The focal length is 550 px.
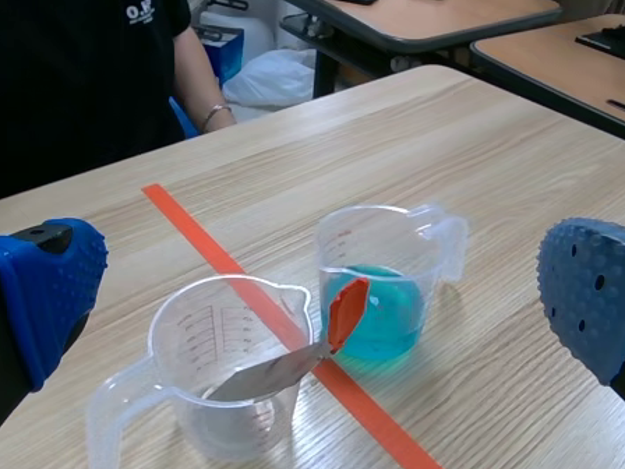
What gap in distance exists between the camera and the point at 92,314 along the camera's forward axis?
1.403 feet

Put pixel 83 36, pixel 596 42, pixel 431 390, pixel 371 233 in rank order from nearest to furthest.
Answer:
1. pixel 431 390
2. pixel 371 233
3. pixel 83 36
4. pixel 596 42

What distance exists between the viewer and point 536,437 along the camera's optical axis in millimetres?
373

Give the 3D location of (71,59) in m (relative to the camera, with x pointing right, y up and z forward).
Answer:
(-0.274, 0.200, 0.601)

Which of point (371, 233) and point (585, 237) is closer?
point (585, 237)

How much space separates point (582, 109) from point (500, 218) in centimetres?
35.6

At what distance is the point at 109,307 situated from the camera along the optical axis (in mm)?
435

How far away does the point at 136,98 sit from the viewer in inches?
27.63

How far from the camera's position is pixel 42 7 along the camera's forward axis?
0.553m

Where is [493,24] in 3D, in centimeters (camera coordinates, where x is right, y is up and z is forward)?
(34.7, 40.5, 106.2)

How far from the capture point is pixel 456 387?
1.310 ft

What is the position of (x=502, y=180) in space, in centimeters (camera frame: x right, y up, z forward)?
(21.0, 6.0, 61.8)

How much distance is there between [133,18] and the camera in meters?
0.654

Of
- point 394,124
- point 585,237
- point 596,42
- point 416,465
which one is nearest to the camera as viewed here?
point 585,237

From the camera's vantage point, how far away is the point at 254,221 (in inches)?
21.10

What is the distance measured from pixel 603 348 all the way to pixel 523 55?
95.5cm

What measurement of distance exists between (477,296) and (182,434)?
0.265m

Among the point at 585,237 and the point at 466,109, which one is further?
the point at 466,109

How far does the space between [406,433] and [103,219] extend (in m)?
0.337

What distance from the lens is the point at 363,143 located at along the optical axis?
2.179ft

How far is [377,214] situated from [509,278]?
5.99 inches

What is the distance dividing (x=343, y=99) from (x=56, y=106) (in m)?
0.369
